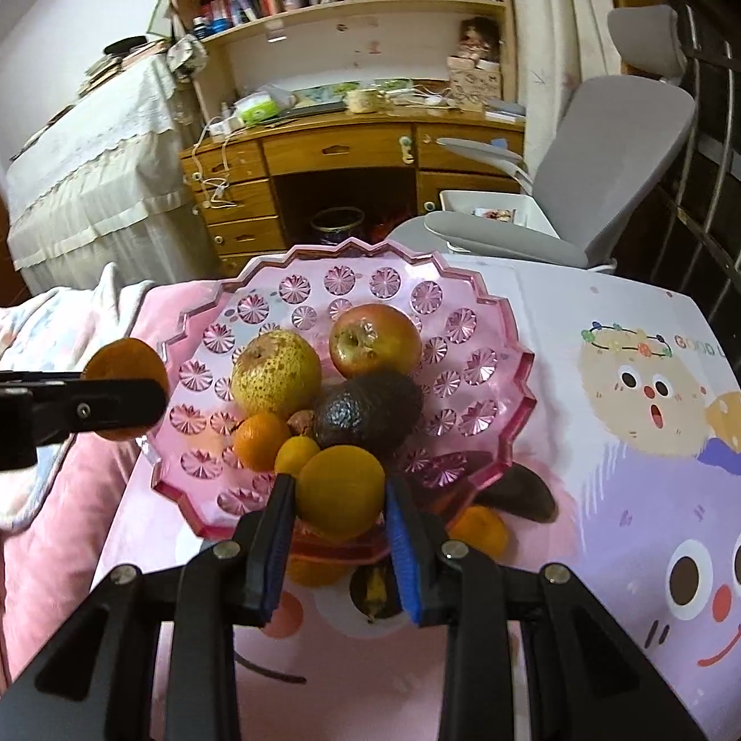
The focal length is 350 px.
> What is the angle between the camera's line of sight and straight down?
40 degrees
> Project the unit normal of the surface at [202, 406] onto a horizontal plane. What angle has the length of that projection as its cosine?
48 degrees
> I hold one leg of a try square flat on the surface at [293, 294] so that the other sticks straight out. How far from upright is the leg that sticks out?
44 degrees
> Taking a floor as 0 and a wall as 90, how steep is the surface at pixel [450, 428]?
38 degrees
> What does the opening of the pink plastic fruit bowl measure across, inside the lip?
25.6 cm
